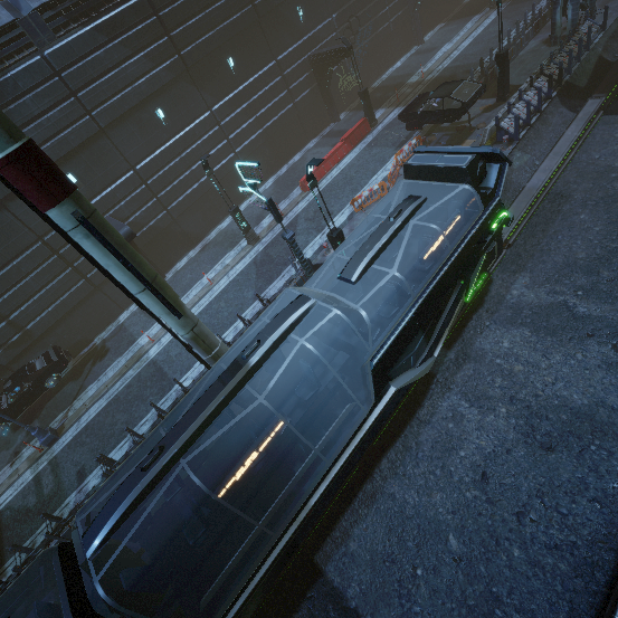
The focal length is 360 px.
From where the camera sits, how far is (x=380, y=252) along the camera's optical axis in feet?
30.2

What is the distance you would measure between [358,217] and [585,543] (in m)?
14.3

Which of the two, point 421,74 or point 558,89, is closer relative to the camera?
point 558,89

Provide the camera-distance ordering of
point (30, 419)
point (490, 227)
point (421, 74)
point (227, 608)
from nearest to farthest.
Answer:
point (227, 608) → point (490, 227) → point (30, 419) → point (421, 74)

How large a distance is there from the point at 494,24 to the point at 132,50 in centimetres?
2677

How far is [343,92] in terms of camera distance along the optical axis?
27506 millimetres

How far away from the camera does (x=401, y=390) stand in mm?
10222

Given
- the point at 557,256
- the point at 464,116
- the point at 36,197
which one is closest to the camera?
the point at 36,197

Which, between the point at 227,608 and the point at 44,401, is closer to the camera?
the point at 227,608

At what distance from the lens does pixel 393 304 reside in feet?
31.7

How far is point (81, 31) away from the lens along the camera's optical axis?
15.6 meters

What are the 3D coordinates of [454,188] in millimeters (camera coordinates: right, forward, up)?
(4115, 10222, 3465)

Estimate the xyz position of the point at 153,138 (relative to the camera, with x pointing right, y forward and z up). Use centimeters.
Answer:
(-884, 1940, 973)

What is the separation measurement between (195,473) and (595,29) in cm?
2934

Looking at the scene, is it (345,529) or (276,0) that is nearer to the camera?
(345,529)

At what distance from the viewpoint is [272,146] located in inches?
976

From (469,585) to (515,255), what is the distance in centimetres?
1106

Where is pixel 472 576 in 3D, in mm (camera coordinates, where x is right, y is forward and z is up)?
(3878, 9122, -6364)

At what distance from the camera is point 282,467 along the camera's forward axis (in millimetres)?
9804

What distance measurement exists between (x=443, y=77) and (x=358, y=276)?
924 inches

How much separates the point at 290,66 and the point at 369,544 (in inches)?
1058

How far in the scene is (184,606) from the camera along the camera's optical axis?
798cm

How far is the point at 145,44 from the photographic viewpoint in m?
17.5
